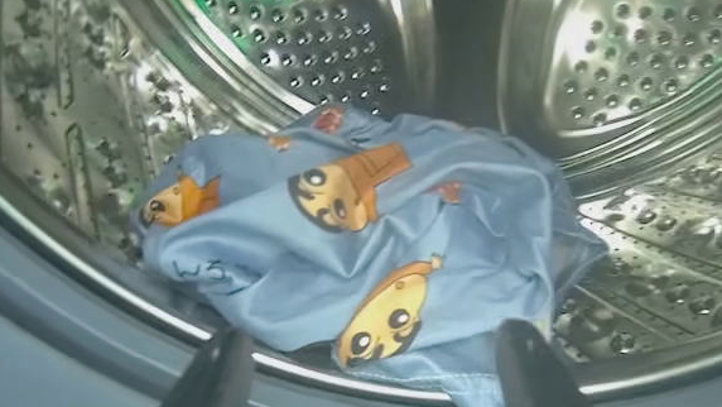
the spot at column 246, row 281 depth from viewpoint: 21.1 centimeters
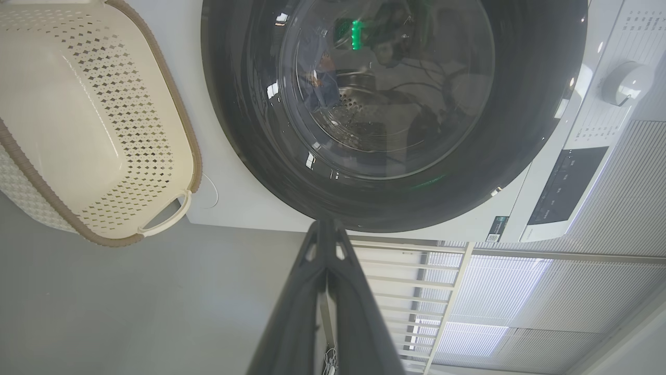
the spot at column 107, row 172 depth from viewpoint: 41.2 centimeters
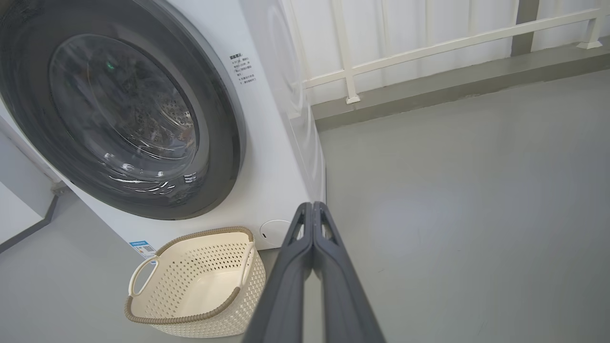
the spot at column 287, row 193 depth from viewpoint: 51.2 centimeters
